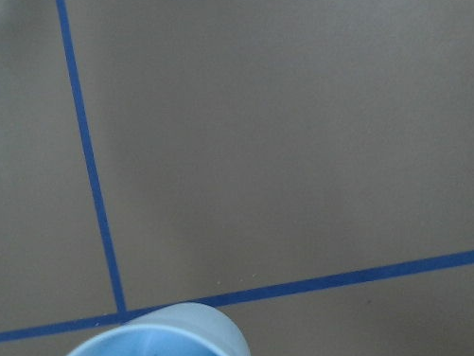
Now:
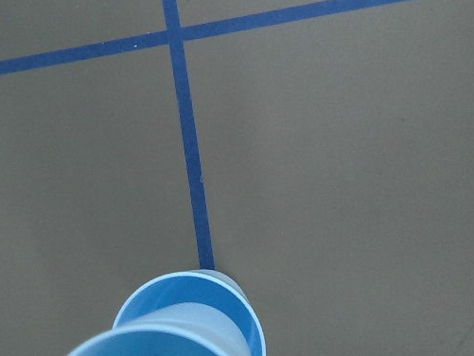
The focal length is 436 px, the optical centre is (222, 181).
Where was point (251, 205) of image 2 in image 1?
out of view
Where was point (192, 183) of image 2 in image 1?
out of view
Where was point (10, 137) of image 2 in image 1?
out of view
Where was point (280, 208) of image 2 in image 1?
out of view
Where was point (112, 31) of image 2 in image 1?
[75, 313]
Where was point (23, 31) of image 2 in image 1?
[18, 310]
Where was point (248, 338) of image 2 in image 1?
out of view
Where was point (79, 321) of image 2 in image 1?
out of view
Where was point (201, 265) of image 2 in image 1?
out of view
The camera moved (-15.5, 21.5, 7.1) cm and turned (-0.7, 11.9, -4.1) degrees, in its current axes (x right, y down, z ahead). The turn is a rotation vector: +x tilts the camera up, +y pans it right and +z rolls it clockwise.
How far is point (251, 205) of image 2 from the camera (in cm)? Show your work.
In image 1: out of view, so can't triangulate
Depth ≈ 29.8 cm
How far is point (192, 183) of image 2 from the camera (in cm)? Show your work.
In image 1: out of view, so can't triangulate
Depth ≈ 30.2 cm
